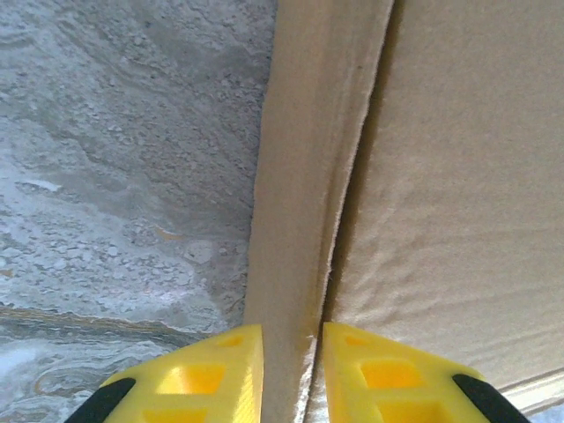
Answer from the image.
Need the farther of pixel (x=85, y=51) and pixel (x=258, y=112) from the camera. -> Pixel (x=258, y=112).
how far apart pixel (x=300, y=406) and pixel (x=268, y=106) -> Approximately 93 millimeters.
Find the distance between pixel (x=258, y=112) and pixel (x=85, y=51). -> Approximately 52 millimeters.
